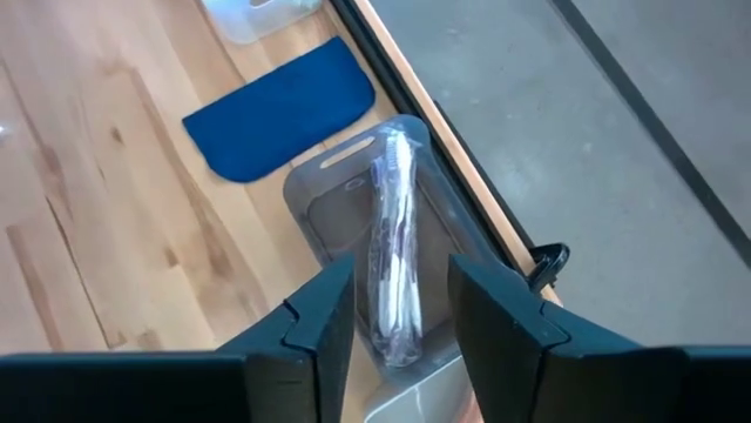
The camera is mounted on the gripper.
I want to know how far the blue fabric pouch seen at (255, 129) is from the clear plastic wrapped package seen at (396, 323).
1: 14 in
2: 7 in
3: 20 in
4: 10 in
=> 4
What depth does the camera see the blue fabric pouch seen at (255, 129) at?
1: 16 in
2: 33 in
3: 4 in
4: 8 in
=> 1
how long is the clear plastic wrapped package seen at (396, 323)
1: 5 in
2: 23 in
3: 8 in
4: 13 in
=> 3
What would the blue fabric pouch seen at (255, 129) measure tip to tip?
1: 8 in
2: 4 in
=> 1
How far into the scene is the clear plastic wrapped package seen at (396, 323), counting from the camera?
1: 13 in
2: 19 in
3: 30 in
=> 1
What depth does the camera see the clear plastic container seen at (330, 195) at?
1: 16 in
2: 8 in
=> 1
